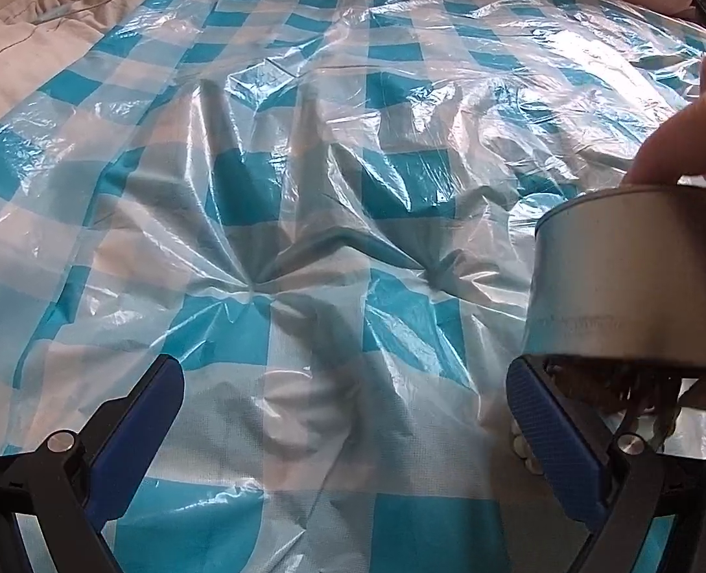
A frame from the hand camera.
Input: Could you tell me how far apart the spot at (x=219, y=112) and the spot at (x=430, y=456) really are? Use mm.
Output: That's roughly 266 mm.
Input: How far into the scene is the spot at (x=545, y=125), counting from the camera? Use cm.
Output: The camera is 28.7 cm from the spot at (x=545, y=125).
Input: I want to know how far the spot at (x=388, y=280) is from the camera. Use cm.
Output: It's roughly 19.2 cm from the lens.
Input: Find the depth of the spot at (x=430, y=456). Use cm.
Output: Close to 12.6 cm.
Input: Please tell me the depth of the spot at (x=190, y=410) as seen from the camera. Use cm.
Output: Somewhere near 15.3 cm.
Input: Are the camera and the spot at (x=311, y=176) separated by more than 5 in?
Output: Yes
